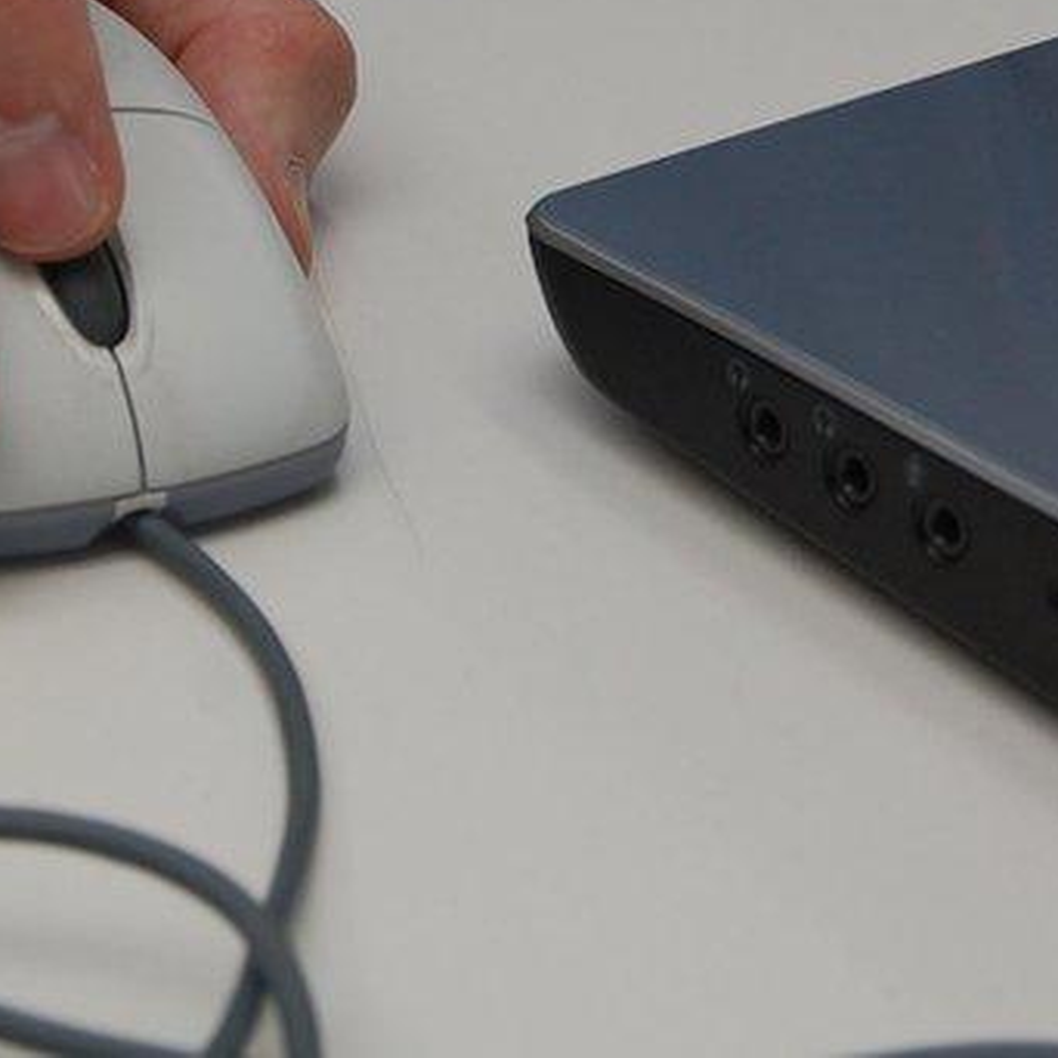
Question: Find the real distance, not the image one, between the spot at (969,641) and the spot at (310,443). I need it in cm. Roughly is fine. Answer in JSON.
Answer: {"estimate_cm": 9}

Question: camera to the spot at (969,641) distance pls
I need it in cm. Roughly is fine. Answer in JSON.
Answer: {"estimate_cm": 49}

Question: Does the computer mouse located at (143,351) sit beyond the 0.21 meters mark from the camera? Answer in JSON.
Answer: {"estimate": true}

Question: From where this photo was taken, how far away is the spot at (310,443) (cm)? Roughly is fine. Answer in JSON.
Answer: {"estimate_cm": 51}

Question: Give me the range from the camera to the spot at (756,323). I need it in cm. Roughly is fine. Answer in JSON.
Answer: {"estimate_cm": 51}

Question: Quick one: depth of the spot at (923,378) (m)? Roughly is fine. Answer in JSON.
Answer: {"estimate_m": 0.50}

